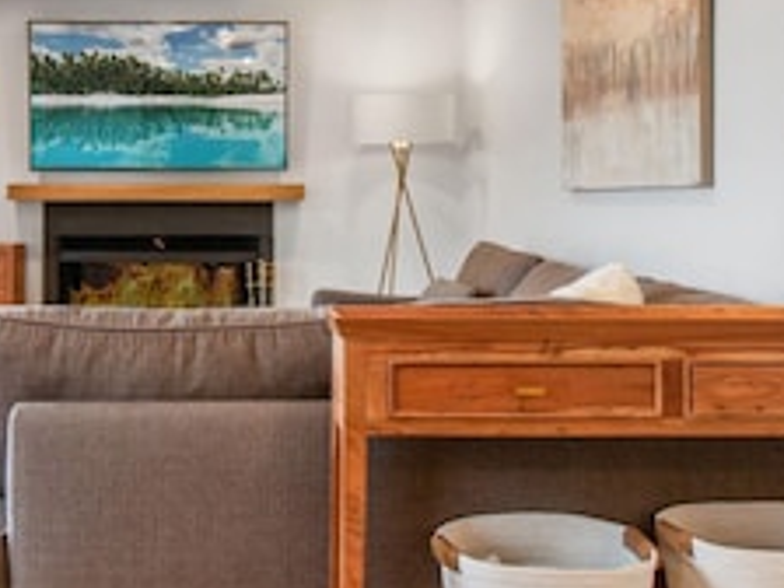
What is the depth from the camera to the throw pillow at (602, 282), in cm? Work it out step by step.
Opposite edges: (551, 292), (645, 300)
True size across the line of sight ≈ 20.1 cm
Apparent size = √((645 - 551)² + (300 - 292)²) = 94 px
Focal length ≈ 1060 px
Depth = focal length × true size / apparent size = 1060 × 20.1 / 94 = 226.7 cm
